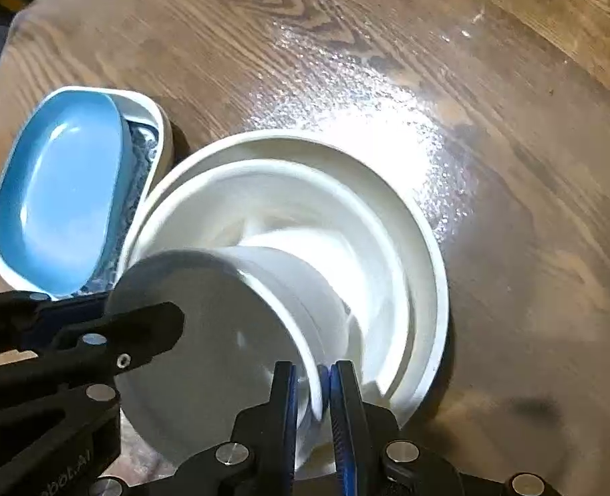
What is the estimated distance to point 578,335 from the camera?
170mm

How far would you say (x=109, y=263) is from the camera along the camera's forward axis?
0.707 feet

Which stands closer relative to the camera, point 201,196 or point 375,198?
point 375,198

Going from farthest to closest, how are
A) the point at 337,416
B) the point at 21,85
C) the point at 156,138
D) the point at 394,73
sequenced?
the point at 21,85, the point at 156,138, the point at 394,73, the point at 337,416

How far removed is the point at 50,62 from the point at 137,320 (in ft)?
1.04

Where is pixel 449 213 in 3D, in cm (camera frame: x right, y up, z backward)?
(7.2, 1.7, -19.6)

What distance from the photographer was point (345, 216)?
0.514ft

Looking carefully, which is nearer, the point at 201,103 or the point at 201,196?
the point at 201,196

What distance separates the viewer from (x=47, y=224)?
24.9 centimetres

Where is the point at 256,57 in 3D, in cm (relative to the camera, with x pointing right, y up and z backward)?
(-3.0, 11.9, -23.6)

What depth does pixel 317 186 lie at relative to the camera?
159 millimetres

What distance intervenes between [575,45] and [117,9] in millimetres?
344

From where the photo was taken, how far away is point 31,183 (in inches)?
10.06

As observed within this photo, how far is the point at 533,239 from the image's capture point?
0.18m

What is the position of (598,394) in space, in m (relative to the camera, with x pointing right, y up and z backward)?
(0.151, -0.073, -0.162)

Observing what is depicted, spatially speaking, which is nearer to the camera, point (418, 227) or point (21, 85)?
point (418, 227)

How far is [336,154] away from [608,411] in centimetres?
18.9

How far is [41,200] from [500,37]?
1.052 feet

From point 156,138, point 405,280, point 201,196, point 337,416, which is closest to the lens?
point 337,416

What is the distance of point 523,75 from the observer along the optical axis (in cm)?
19.2

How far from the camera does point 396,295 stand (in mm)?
144

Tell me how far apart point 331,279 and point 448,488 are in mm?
101

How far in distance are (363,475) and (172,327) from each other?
0.297 ft
